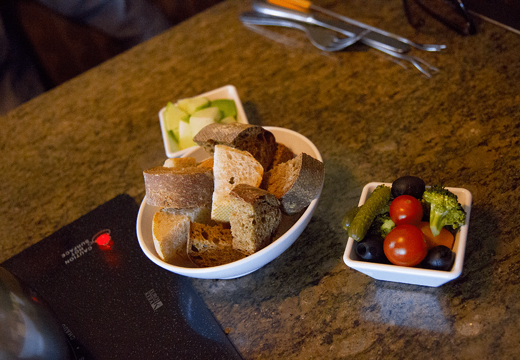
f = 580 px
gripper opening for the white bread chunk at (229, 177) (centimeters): 4
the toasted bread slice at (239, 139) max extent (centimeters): 7
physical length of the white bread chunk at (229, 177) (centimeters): 6
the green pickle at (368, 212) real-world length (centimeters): 4
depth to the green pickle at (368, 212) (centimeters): 42
